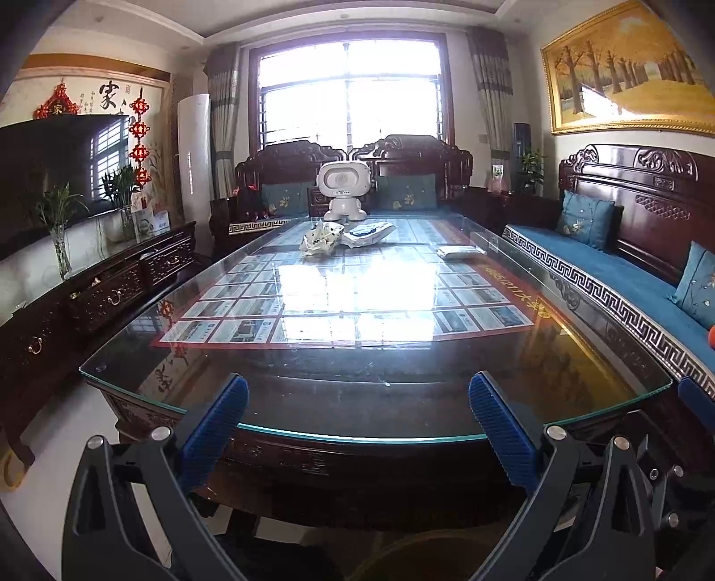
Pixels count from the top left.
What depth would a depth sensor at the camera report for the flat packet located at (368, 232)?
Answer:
33.1 inches
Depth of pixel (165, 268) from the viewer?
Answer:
54.1 inches
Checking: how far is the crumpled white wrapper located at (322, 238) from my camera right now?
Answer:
30.0 inches
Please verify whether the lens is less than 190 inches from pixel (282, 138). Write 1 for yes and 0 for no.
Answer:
1
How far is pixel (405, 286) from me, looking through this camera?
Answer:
21.3 inches
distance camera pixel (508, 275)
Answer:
23.1 inches
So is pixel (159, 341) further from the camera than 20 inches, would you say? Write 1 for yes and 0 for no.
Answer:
0
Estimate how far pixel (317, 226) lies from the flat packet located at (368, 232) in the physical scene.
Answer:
6.4 inches
